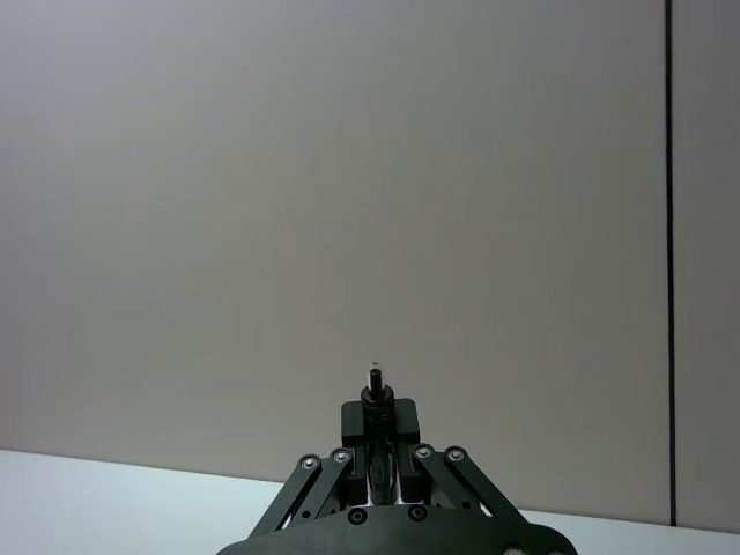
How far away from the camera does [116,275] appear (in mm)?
542

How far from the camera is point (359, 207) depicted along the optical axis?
1.428 feet

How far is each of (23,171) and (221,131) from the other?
285 millimetres

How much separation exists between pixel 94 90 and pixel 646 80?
1.778 ft

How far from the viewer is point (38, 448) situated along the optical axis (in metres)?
0.644

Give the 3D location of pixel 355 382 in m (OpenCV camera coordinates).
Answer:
(-0.015, 0.109, 0.473)

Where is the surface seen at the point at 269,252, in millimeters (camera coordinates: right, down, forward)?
(-104, -25, 473)

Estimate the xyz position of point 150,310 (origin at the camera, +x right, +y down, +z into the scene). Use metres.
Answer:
(-0.258, 0.040, 0.535)

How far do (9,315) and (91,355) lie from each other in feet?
0.472

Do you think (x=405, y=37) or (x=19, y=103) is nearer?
(x=405, y=37)

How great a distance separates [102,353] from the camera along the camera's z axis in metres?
0.570

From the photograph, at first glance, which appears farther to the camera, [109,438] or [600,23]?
[109,438]

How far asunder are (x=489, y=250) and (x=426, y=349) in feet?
0.371

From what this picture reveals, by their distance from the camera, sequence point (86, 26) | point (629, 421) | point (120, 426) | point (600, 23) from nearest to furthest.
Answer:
point (600, 23)
point (629, 421)
point (86, 26)
point (120, 426)

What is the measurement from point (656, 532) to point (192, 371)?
49.7 centimetres

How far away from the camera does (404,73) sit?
40.1 cm

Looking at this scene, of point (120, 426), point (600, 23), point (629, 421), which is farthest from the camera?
point (120, 426)

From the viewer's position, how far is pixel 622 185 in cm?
36.7

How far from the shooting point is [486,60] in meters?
0.379

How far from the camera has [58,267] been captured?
0.567 metres

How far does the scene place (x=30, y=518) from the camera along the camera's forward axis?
53.0 centimetres

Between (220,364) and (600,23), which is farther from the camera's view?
(220,364)

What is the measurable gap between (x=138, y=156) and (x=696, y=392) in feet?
1.950
